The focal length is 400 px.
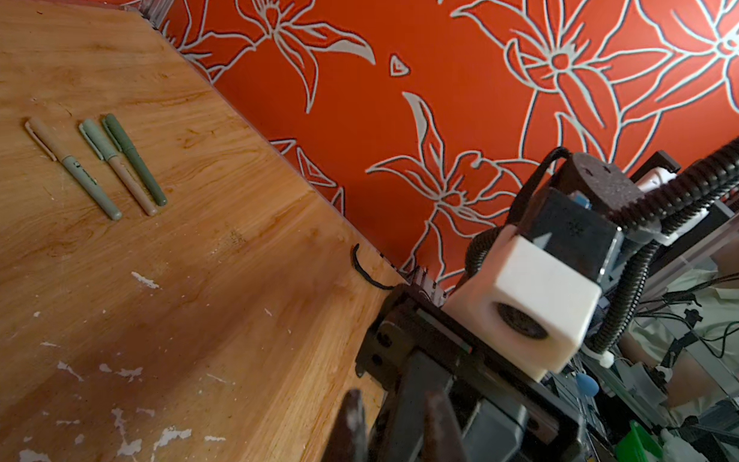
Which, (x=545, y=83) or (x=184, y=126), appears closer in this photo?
(x=184, y=126)

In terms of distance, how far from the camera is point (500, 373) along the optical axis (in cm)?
20.8

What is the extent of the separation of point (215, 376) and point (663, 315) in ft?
2.496

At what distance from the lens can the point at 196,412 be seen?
0.379 m

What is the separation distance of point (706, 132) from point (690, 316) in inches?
12.14

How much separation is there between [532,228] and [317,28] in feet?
2.285

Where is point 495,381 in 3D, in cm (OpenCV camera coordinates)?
(6.3, 6.8, 20.7)

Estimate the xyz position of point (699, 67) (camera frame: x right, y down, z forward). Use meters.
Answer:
(0.523, -0.242, 0.599)

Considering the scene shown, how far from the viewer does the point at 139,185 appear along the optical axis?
0.484 meters

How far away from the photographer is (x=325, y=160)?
0.824m

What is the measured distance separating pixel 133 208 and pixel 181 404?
21.0 cm

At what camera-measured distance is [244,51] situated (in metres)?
0.780

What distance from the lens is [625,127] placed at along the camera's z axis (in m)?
0.661

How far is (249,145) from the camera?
70.0 cm

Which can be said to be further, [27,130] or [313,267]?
[313,267]

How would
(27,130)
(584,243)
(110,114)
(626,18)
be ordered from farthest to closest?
(626,18) → (110,114) → (27,130) → (584,243)

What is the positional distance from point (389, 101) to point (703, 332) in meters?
0.682

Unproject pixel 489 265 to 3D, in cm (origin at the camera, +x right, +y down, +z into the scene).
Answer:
(4.7, 1.2, 15.8)

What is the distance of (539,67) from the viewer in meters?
0.660

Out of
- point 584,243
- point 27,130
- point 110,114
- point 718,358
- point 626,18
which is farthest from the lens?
point 718,358

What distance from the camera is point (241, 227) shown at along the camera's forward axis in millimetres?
562

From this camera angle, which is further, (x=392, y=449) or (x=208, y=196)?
(x=208, y=196)

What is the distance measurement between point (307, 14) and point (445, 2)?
0.838ft
